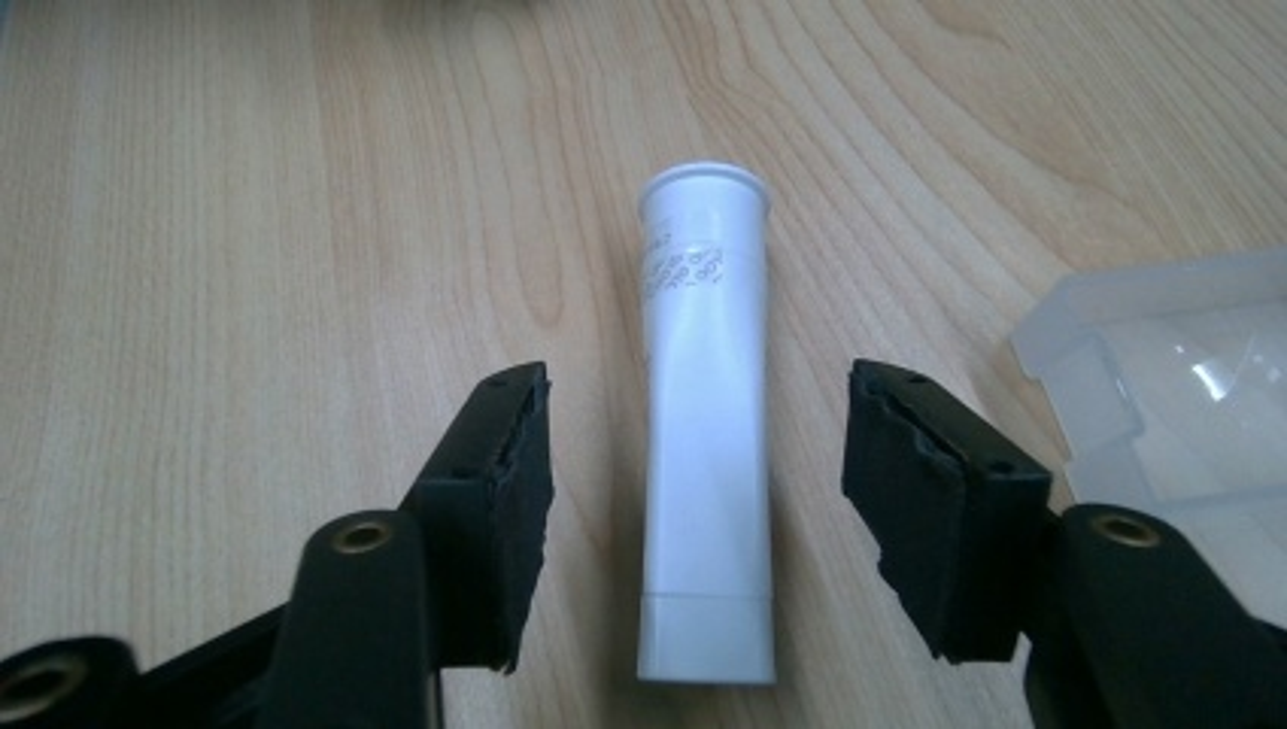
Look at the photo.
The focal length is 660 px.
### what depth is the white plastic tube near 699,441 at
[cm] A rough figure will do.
11 centimetres

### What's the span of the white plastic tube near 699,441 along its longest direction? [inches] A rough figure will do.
3 inches

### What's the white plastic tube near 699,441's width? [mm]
18 millimetres

